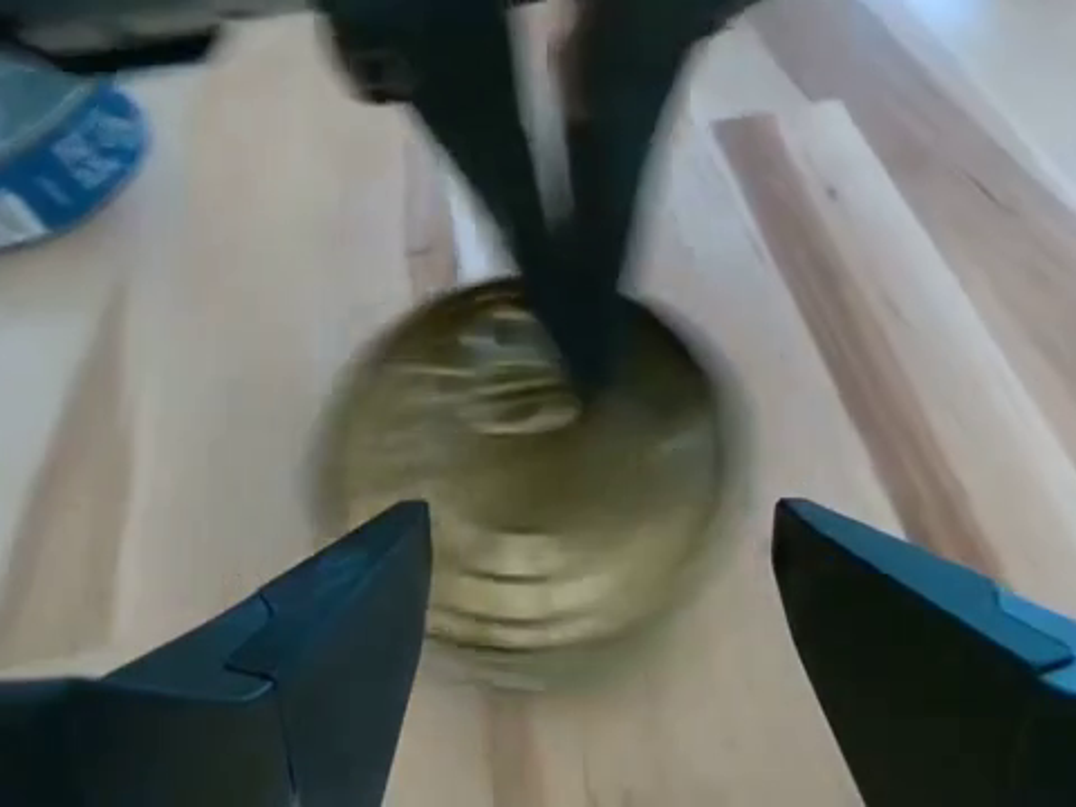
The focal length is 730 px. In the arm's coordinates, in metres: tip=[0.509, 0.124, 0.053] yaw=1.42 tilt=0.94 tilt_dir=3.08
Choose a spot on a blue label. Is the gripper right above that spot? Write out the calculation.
Blue label: pixel (3, 209)
Going straight down, the gripper lands at: (623, 617)
Offset right in the picture: about -0.181 m
Offset up in the picture: about 0.127 m
Picture right, in the arm's axes = (cos(yaw), sin(yaw)) = (cos(1.42), sin(1.42)) = (0.150, 0.989)
Picture up, in the arm's axes = (-sin(yaw), cos(yaw)) = (-0.989, 0.150)
Move = offset right * picture right + offset up * picture up = -0.181 * (0.150, 0.989) + 0.127 * (-0.989, 0.150) = (-0.153, -0.160) m
Target = tip + move = (0.509, 0.124) + (-0.153, -0.160) = (0.356, -0.036) m
Distance to move = sqrt((-0.153)^2 + (-0.160)^2) = 0.221 m
Lined up (within 0.02 m)? 0.221 >= 0.02, so no
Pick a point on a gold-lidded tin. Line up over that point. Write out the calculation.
Gold-lidded tin: pixel (577, 494)
Going straight down, the gripper lands at: (623, 617)
Offset right in the picture: about -0.008 m
Offset up in the picture: about 0.023 m
Picture right, in the arm's axes = (cos(yaw), sin(yaw)) = (cos(1.42), sin(1.42)) = (0.150, 0.989)
Picture up, in the arm's axes = (-sin(yaw), cos(yaw)) = (-0.989, 0.150)
Move = offset right * picture right + offset up * picture up = -0.008 * (0.150, 0.989) + 0.023 * (-0.989, 0.150) = (-0.024, -0.004) m
Target = tip + move = (0.509, 0.124) + (-0.024, -0.004) = (0.485, 0.120) m
Distance to move = sqrt((-0.024)^2 + (-0.004)^2) = 0.024 m
Lined up to begin with (within 0.02 m)? 0.024 >= 0.02, so no
